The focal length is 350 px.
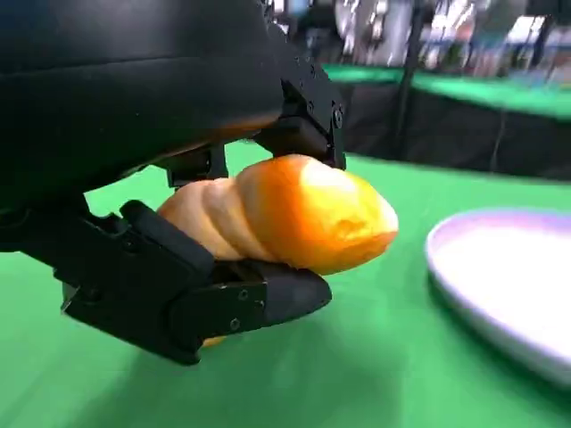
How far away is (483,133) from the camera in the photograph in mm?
869

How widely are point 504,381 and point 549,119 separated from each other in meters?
0.887

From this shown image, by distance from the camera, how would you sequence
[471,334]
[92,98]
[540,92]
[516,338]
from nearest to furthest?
[92,98] < [516,338] < [471,334] < [540,92]

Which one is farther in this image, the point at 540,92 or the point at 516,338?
the point at 540,92

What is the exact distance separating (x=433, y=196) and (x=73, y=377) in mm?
381

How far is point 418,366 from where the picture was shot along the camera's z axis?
173 mm

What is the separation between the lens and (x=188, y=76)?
6.8 cm

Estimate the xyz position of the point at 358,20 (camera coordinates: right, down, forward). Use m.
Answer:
(0.314, -0.905, 1.615)

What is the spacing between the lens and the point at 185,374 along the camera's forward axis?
6.42 inches

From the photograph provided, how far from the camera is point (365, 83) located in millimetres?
923

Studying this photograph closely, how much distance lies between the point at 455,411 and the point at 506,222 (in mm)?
189

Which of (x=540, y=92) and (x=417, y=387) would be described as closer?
(x=417, y=387)

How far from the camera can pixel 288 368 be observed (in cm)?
16.9

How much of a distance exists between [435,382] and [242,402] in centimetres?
9.0

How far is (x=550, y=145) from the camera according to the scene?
840 millimetres

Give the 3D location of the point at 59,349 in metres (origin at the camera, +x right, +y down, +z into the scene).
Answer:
(-0.116, 0.068, 0.174)

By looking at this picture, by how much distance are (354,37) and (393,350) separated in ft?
5.706

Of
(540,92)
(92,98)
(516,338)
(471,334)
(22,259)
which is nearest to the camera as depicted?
(92,98)

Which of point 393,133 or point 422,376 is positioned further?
point 393,133

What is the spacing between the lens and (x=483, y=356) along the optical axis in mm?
180

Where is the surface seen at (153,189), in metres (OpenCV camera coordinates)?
(-0.156, -0.030, 0.400)

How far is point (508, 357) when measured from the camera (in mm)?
180

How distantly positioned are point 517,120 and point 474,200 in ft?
1.937
